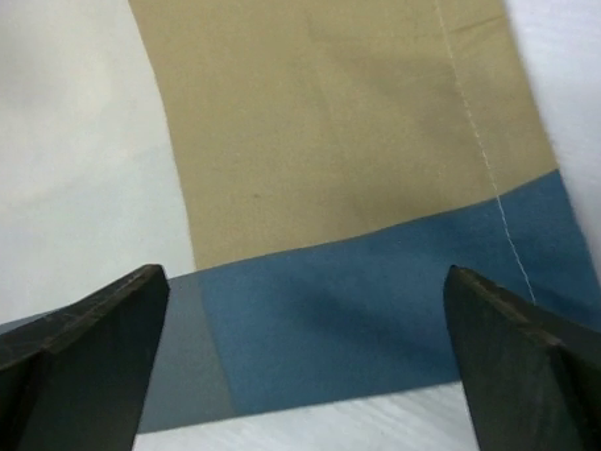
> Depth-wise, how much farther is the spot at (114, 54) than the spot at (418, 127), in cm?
5.0 centimetres
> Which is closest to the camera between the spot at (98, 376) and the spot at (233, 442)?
The spot at (98, 376)
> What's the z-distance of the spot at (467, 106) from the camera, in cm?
20.0 centimetres
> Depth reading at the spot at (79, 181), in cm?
26.2 centimetres
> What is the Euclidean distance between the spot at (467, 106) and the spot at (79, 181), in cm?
18.9 centimetres
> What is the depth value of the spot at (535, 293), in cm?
19.1 centimetres
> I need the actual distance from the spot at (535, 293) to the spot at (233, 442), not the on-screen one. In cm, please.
14.4 centimetres
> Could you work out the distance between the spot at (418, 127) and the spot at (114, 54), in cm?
15.6 centimetres
